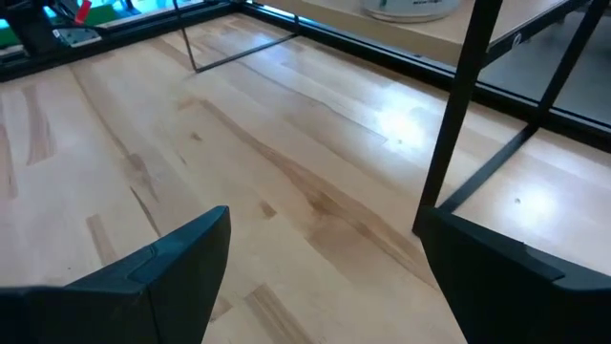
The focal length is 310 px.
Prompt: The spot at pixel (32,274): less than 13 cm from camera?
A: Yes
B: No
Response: B

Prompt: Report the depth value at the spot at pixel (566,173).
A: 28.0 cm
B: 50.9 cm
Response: A

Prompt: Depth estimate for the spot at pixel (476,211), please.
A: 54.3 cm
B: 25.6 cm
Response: B

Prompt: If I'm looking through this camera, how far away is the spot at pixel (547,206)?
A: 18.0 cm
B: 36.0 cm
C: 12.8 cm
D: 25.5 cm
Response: D

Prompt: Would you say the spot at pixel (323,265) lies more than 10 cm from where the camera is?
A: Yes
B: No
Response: A

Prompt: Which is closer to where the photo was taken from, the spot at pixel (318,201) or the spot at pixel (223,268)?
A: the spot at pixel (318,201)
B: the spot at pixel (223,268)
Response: B

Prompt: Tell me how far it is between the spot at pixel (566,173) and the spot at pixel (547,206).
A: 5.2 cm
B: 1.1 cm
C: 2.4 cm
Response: A

